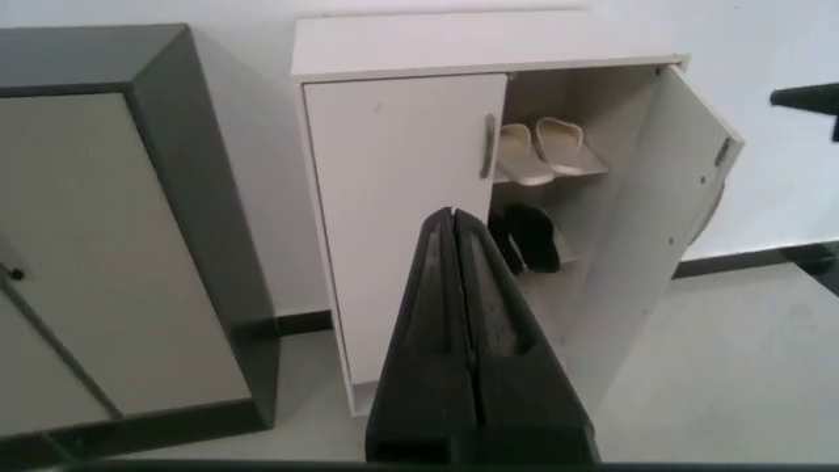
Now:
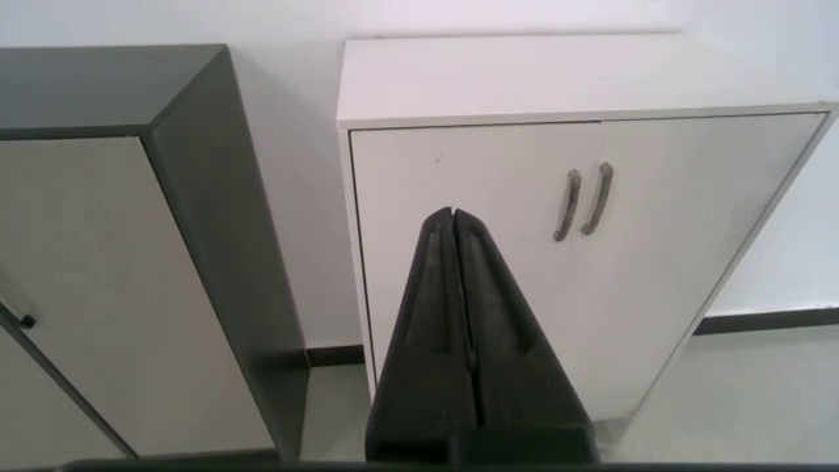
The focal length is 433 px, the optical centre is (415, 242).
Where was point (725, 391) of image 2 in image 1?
[653, 328]
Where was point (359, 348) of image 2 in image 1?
[327, 313]
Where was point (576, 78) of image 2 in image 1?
[489, 42]
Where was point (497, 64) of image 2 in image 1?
[425, 34]
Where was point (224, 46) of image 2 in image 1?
[186, 26]
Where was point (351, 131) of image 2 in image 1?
[304, 85]
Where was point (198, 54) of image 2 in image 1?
[164, 31]
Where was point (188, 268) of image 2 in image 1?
[167, 215]
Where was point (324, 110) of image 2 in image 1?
[280, 85]
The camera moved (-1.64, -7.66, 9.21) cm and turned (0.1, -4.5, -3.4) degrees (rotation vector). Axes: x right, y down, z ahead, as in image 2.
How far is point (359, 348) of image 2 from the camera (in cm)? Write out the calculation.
Same point in image 1: (327, 313)
Lens distortion: small
With the camera's turn undone = (327, 313) rotated by (-0.1, 4.5, 3.4) degrees = (358, 309)
Shift in y = 309 - 348 = -39 px
Pixels from centre = 309 - 242 = 67 px
Depth = (focal length · move down - pixels from centre · move ahead) / shift = (433 · (-7.66) - 67 · 9.21) / (-39) = (-3316.78 - 617.07) / (-39) = -3933.85 / (-39) = 100.9 cm
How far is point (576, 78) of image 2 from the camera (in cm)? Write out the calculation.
Same point in image 1: (489, 42)
Lens distortion: small
With the camera's turn undone = (489, 42) rotated by (-0.1, 4.5, 3.4) degrees = (536, 45)
Shift in x = 536 - 576 = -40 px
Pixels from centre = 536 - 415 = 121 px
Depth = (focal length · move right - pixels from centre · move ahead) / shift = (433 · (-1.64) - 121 · 9.21) / (-40) = (-710.12 - 1114.41) / (-40) = -1824.53 / (-40) = 45.6 cm
